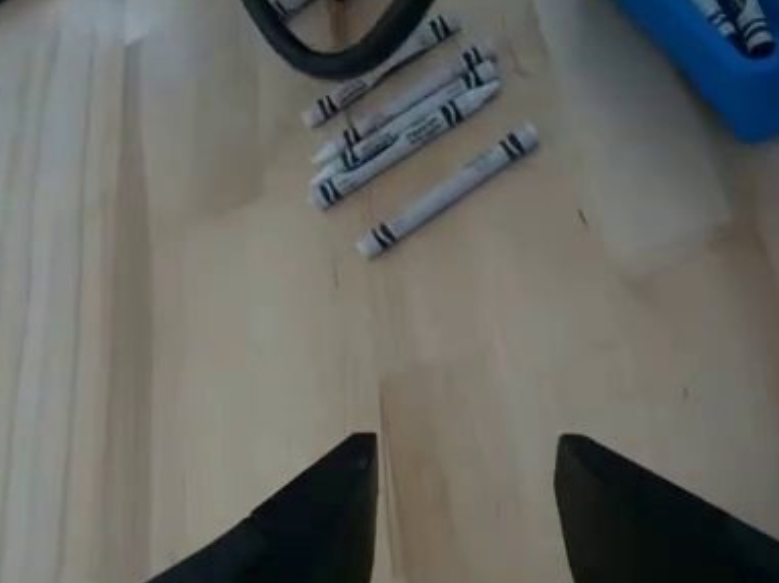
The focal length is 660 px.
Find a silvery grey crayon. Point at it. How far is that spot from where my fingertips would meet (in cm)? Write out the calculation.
Where the fingertips would meet: pixel (473, 468), depth ~ 11.0 cm
Silvery grey crayon: pixel (519, 143), depth ~ 25.7 cm
Ahead = object depth - fingertip depth = 25.7 - 11.0 = 14.7 cm
Right of the fingertips ~ 3.2 cm
Down from the fingertips ~ -10.1 cm
Straight-line distance = sqrt(ahead**2 + right**2 + down**2) = sqrt(14.7**2 + 3.2**2 + (-10.1)**2) = 18.1 cm
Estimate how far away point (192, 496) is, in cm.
26.8
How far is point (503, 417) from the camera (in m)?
0.226
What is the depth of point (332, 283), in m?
0.274
